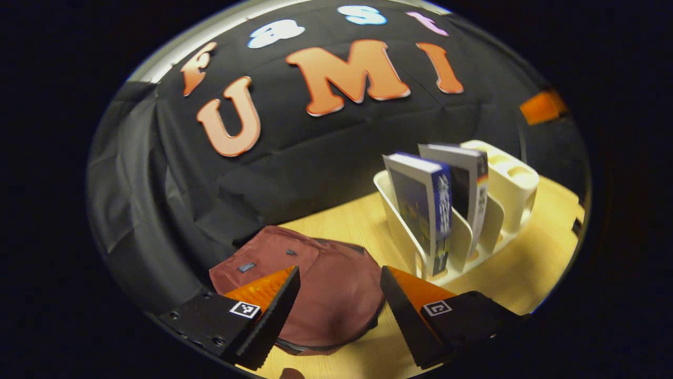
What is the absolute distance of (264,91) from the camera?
440 mm

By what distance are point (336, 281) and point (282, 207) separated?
46.9 cm

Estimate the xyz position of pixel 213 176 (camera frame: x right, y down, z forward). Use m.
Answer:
(-0.507, -0.080, 0.565)

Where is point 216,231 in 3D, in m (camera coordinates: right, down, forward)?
(-0.486, 0.180, 0.548)

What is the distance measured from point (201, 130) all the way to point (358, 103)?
24.37 inches

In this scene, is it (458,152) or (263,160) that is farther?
(263,160)

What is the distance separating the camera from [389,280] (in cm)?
12.1

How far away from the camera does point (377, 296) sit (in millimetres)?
236

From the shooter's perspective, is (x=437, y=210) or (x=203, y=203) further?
(x=203, y=203)

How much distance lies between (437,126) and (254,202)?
31.48 inches

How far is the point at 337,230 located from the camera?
0.548 metres

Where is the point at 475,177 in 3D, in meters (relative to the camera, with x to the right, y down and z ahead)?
(0.183, -0.024, 0.164)

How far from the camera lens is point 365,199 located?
0.666 meters

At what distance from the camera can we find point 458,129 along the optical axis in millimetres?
482

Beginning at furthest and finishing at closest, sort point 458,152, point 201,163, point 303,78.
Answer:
point 201,163 > point 303,78 > point 458,152

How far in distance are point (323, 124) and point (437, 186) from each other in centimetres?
45.3

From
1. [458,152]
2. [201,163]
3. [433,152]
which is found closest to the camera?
[458,152]

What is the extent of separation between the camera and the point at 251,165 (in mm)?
566

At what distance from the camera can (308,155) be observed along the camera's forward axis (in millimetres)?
571

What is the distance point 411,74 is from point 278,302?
0.691 m

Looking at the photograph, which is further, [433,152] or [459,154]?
[433,152]

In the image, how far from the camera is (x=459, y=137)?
1.650ft

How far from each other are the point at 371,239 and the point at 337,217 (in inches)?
8.05
